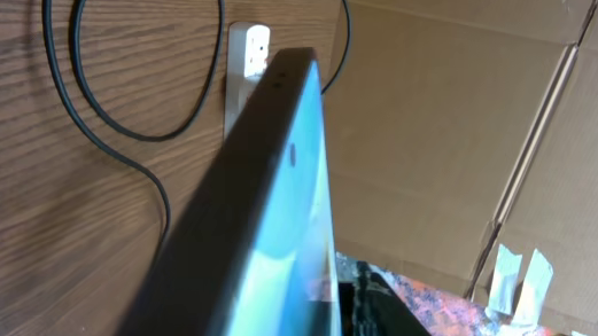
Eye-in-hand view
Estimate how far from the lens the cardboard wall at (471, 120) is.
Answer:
The cardboard wall at (471, 120) sits about 0.739 m away.
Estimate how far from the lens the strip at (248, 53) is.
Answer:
The strip at (248, 53) sits about 0.428 m away.
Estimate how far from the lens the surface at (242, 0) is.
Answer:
The surface at (242, 0) sits about 0.428 m away.
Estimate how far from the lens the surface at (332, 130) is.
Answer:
The surface at (332, 130) sits about 0.863 m away.
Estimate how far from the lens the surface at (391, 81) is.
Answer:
The surface at (391, 81) sits about 0.774 m away.
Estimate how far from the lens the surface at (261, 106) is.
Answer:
The surface at (261, 106) sits about 0.071 m away.
